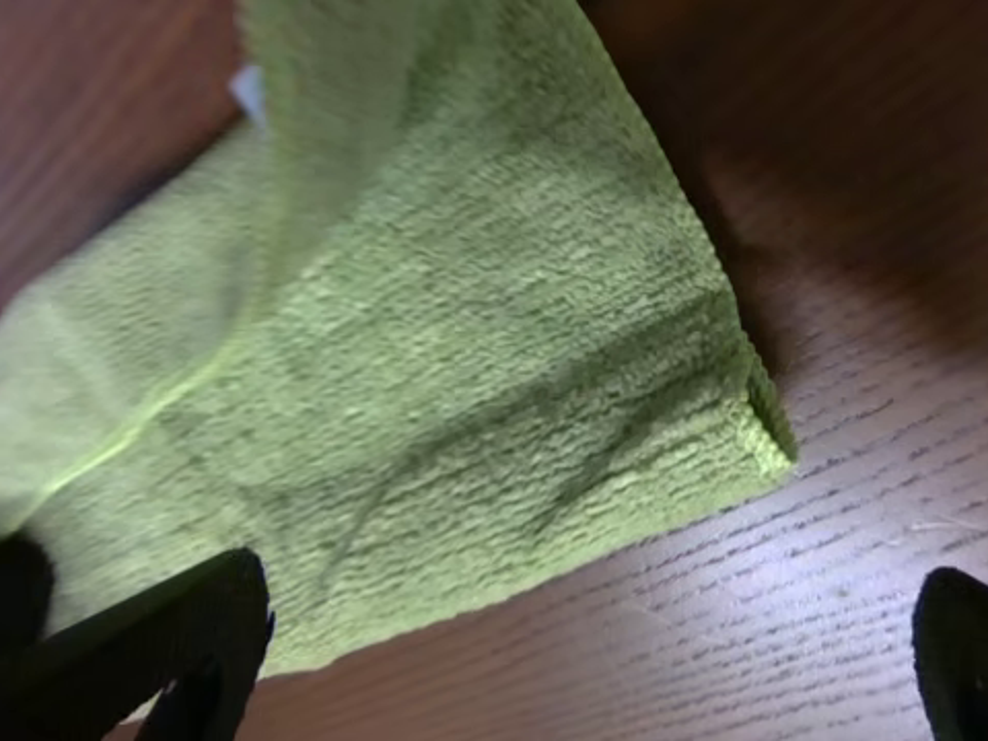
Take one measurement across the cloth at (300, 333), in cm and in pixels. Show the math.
Real span ≈ 12.0 cm
Opposite edges: (222, 143), (421, 624)
Span in pixels = √((421 - 222)² + (624 - 143)²) = 521 px
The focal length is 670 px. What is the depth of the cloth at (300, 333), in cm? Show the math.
Distance from the camera = focal length × real span / span in pixels = 670 × 12.0 / 521 = 15.4 cm
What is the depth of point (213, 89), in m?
0.157
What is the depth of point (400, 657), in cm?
19.2
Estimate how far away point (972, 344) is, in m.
0.122
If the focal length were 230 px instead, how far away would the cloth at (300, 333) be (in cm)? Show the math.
Distance from the camera = focal length × real span / span in pixels = 230 × 12.0 / 521 = 5.3 cm
